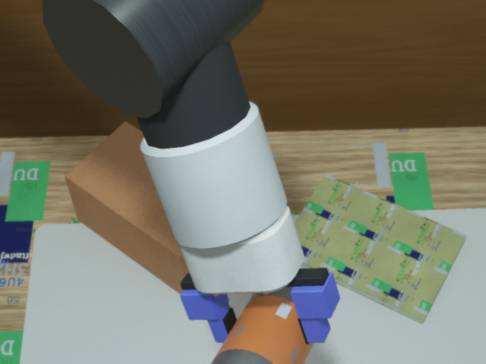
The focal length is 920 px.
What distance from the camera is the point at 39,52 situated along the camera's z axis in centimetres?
125.5

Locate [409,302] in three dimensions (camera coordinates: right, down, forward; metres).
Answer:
(0.175, 0.126, 0.960)

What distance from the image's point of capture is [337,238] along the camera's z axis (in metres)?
1.007

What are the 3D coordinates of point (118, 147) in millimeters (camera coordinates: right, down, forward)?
(-134, -37, 988)

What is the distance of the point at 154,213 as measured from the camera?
93.8 cm

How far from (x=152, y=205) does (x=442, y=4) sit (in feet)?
1.646

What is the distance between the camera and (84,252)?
101.4cm

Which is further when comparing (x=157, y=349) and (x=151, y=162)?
(x=157, y=349)

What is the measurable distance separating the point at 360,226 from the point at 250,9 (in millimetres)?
556

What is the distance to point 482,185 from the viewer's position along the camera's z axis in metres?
1.059

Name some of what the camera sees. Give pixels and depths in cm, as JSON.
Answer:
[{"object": "book", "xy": [377, 247], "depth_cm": 99.9}]

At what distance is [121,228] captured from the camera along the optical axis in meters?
0.962

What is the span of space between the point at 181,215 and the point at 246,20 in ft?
0.376

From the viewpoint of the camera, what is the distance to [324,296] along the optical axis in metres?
0.538

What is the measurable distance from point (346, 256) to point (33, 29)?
533 mm

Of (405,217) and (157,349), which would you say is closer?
(157,349)

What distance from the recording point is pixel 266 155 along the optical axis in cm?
51.6
